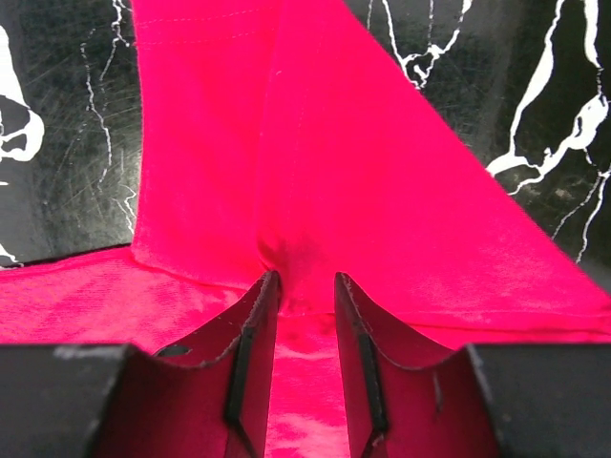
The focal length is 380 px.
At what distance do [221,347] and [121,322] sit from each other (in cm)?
10.9

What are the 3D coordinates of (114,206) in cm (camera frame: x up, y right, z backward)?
(1.1, -7.8, -14.8)

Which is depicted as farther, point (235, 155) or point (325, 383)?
point (325, 383)

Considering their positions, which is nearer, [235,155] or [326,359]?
[235,155]

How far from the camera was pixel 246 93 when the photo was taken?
135 mm

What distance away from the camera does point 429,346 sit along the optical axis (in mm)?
77

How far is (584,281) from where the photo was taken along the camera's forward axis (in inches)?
6.63

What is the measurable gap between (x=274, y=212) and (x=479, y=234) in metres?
0.09

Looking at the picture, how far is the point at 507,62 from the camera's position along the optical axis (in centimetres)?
13.7

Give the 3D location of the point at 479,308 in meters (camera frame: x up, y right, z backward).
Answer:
(-0.035, 0.078, -0.171)

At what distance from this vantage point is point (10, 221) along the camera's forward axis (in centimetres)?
14.8

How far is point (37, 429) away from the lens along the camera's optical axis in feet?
0.10

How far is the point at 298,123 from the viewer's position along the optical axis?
13.7cm

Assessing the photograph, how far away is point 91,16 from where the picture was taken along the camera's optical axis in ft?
0.41

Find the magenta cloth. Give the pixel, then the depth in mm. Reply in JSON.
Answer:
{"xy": [315, 143], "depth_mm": 139}

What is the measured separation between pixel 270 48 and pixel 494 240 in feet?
0.39

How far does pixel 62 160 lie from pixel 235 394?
12.4cm
